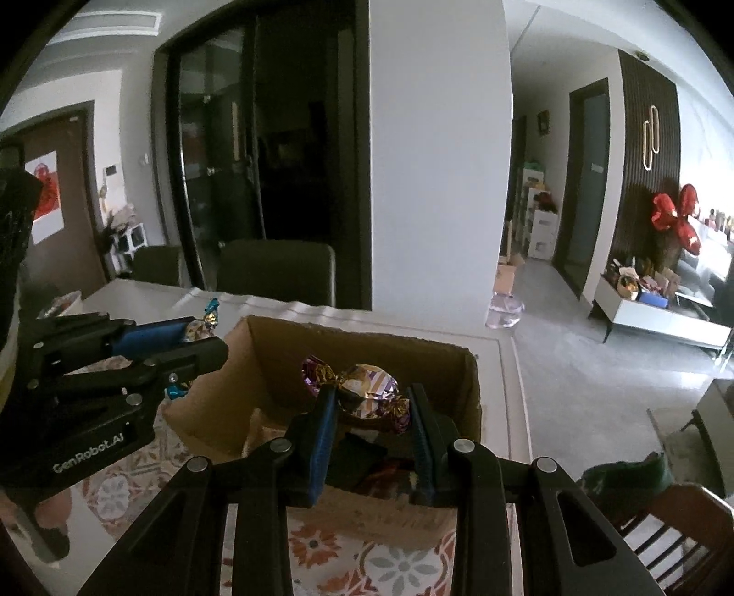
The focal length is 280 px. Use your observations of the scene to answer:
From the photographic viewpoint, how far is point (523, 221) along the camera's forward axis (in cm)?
303.3

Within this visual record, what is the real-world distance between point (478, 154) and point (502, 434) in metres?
1.080

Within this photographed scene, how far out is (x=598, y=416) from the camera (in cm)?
107.6

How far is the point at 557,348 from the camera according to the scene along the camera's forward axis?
1558 millimetres

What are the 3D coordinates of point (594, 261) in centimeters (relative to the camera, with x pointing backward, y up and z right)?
(-180.7, 46.1, 187.8)

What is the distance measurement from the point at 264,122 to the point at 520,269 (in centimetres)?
264.0

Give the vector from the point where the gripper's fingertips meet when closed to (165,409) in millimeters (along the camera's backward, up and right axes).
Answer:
(-42, -37, -164)

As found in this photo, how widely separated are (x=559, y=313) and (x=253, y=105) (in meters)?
2.561

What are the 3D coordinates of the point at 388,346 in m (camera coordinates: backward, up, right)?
(-0.252, -0.028, 0.015)

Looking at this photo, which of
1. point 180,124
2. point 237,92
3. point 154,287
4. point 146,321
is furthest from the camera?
point 180,124

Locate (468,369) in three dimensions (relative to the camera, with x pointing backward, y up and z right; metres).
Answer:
(-0.228, -0.046, 0.082)

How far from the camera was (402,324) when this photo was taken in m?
0.540

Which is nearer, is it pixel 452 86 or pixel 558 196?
pixel 452 86

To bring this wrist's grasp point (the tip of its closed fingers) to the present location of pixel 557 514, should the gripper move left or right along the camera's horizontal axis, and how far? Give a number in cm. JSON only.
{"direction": "right", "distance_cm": 4.3}

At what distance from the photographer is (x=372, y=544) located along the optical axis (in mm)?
211

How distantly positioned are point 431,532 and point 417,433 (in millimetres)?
119

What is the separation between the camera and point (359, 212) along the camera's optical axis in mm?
1260

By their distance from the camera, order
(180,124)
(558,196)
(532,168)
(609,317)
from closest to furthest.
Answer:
(180,124), (609,317), (558,196), (532,168)

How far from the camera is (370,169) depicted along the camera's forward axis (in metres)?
1.116

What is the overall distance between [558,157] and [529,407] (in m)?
2.989

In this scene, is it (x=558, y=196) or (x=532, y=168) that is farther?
(x=532, y=168)

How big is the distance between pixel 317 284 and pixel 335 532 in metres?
0.516

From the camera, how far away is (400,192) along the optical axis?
3.741 feet

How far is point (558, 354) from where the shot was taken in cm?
151.0

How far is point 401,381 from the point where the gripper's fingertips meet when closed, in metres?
0.143

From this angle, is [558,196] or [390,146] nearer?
[390,146]

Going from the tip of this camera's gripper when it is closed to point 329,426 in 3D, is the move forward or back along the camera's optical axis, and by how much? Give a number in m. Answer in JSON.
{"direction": "back", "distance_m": 0.041}
